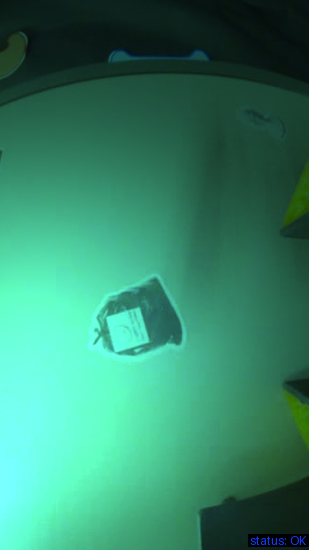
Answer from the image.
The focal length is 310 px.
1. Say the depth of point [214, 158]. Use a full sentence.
The image puts point [214, 158] at a depth of 7.7 inches.
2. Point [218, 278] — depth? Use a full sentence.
From the lens, point [218, 278] is about 6.7 inches away.
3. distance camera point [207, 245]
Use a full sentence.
Looking through the camera, point [207, 245] is about 6.9 inches away.
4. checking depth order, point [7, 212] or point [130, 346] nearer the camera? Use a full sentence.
Out of point [7, 212] and point [130, 346], closest to the camera is point [130, 346].
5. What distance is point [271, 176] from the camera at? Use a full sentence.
In camera coordinates, point [271, 176] has a depth of 7.5 inches.
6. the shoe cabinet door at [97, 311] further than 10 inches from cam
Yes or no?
no
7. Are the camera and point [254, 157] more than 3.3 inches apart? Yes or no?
yes
